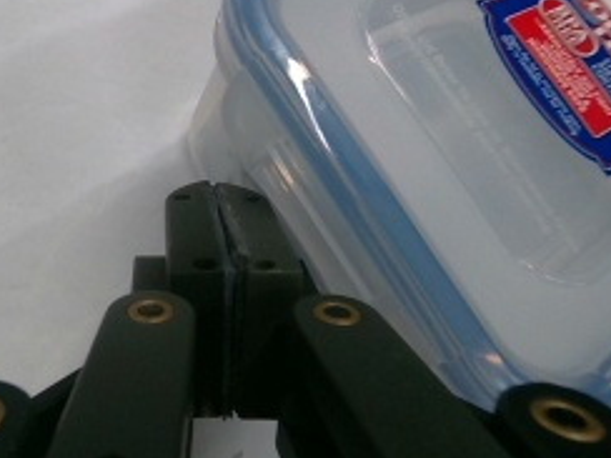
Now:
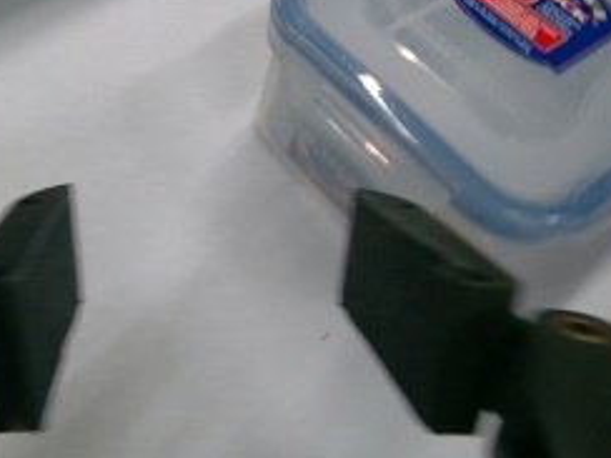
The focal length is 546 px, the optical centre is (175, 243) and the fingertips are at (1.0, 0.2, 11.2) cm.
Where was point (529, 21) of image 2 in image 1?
[580, 85]
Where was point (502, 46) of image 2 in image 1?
[541, 119]
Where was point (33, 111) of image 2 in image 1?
out of view
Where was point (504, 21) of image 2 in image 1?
[549, 79]
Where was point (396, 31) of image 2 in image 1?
[401, 69]
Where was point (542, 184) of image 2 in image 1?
[564, 346]
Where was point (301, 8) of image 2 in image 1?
[269, 5]
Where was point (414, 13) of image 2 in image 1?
[430, 45]
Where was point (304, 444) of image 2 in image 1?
out of view
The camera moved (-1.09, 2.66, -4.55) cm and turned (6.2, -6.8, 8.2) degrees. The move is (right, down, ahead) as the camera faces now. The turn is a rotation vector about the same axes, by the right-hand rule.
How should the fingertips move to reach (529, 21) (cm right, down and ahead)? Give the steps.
Same point in image 1: (580, 85)
Lens distortion: small
Without the rotation = (580, 85) rotated by (-6.2, 6.8, -8.2) degrees = (649, 71)
Parallax in x = 649 − 529 = 120 px
Pixels from centre = 649 − 175 = 474 px
Depth = (focal length × move right − pixels from centre × move ahead) / parallax = (546 × (-1.09) − 474 × (-4.55)) / 120 = (-595.14 − (-2156.7)) / 120 = 1561.56 / 120 = 13.0 cm
Right of the camera = (x − centre x) × depth / focal length = (529 − 175) × 13.0 / 546 = 8.4 cm
Down from the camera = (y − centre y) × depth / focal length = (21 − 243) × 13.0 / 546 = -5.3 cm
From the fingertips = (right, down, depth) − fingertips = (8.4, -5.3, 13.0) − (1.0, 0.2, 11.2) = (7.4, -5.5, 1.8) cm
Would the fingertips close on that exact spot? no
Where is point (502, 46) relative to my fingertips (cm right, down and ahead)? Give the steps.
Same point in image 1: (541, 119)
Lens distortion: small
Without the rotation = (541, 119) rotated by (-6.2, 6.8, -8.2) degrees = (613, 113)
Parallax in x = 613 − 502 = 111 px
Pixels from centre = 613 − 175 = 438 px
Depth = (focal length × move right − pixels from centre × move ahead) / parallax = (546 × (-1.09) − 438 × (-4.55)) / 111 = (-595.14 − (-1992.9)) / 111 = 1397.76 / 111 = 12.6 cm
Right of the camera = (x − centre x) × depth / focal length = (502 − 175) × 12.6 / 546 = 7.5 cm
Down from the camera = (y − centre y) × depth / focal length = (46 − 243) × 12.6 / 546 = -4.5 cm
From the fingertips = (right, down, depth) − fingertips = (7.5, -4.5, 12.6) − (1.0, 0.2, 11.2) = (6.5, -4.7, 1.4) cm
Would the fingertips close on that exact spot? no
